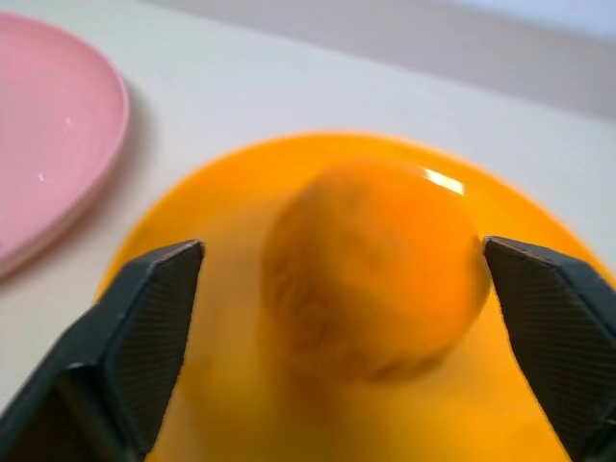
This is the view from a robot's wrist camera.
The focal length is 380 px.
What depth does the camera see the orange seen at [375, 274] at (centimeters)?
The z-distance from the camera to the orange seen at [375, 274] is 9.1 cm.

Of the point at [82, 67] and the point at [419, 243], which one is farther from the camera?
For the point at [419, 243] versus the point at [82, 67], the deeper object is the point at [82, 67].

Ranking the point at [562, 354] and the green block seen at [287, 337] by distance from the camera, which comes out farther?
I can't spot any green block.

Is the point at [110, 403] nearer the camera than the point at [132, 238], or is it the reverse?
Measured from the camera, the closer of the point at [110, 403] and the point at [132, 238] is the point at [110, 403].

